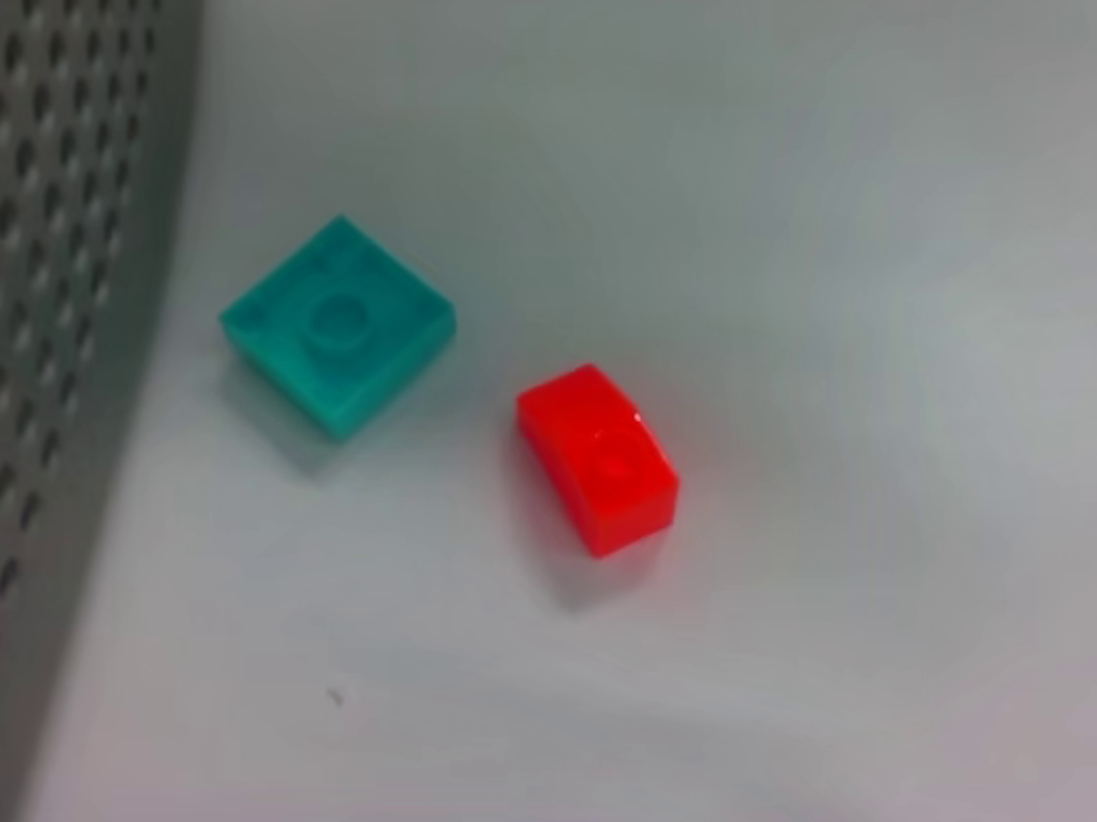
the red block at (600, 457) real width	2.0 cm.
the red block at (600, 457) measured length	3.2 cm.
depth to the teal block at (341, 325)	23.4 cm.
